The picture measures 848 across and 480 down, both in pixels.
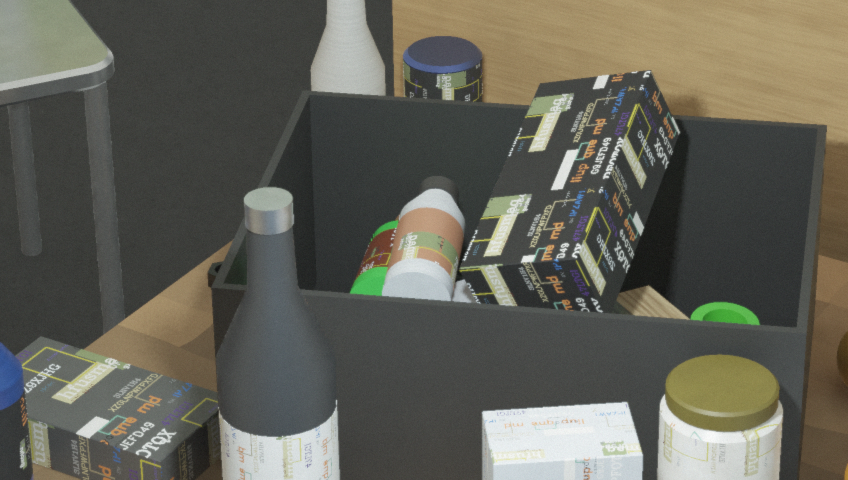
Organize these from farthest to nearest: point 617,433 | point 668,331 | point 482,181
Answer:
point 482,181 > point 668,331 > point 617,433

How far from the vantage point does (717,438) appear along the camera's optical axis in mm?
1771

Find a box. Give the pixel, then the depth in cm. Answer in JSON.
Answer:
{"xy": [573, 195], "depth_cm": 192.6}

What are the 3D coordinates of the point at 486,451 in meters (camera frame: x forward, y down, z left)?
(1.731, 0.132, -0.039)

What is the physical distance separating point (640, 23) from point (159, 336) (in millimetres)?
482

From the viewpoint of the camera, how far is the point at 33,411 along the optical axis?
198.3 cm

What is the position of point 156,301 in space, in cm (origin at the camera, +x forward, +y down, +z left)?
(219.2, 4.9, 21.1)

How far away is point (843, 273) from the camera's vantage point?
2.21 meters

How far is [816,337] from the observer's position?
6.994ft

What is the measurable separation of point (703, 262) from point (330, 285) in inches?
11.71

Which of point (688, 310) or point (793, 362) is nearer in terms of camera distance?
point (793, 362)

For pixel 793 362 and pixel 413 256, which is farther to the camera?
pixel 413 256

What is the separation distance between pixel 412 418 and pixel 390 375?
37 mm

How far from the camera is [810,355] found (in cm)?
209.1

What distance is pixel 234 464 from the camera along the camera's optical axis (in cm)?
177.8

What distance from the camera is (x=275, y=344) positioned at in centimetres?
173.2

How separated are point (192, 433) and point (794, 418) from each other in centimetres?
42.5

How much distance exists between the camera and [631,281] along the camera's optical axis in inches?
84.98
